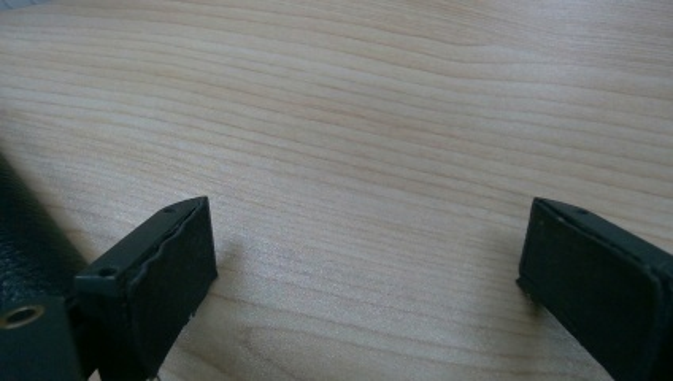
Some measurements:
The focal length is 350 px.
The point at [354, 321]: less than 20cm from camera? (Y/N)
Y

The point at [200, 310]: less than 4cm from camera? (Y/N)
N

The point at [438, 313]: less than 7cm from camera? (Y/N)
N

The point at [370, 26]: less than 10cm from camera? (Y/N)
N

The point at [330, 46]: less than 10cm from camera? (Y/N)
N

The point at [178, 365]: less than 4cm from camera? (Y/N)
N

